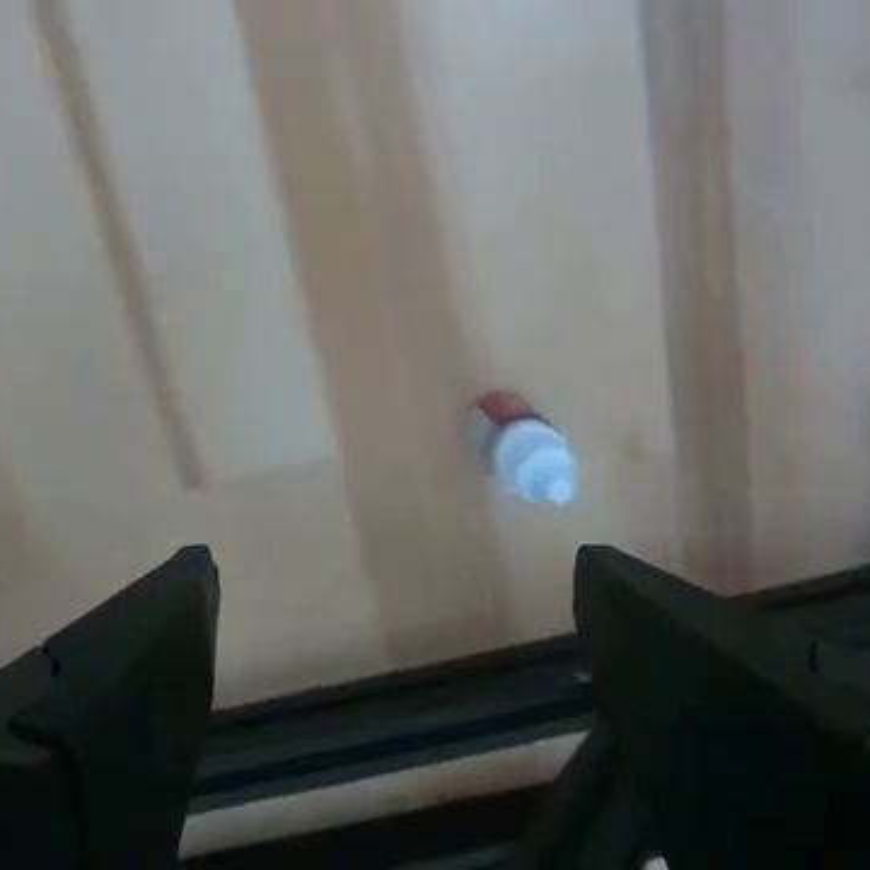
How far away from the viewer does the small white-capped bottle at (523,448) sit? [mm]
174 millimetres

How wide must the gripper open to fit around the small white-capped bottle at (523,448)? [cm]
1.7 centimetres

